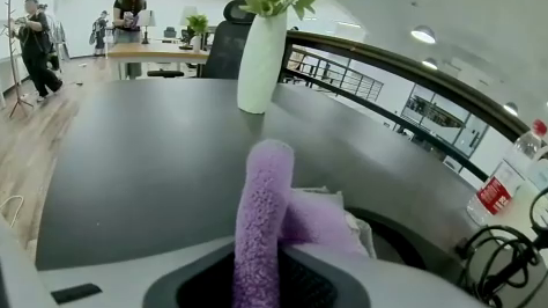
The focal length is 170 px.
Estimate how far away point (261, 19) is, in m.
0.25
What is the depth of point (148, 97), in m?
0.30
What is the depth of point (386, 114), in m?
0.62
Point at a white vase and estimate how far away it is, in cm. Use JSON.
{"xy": [261, 67], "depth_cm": 28.3}
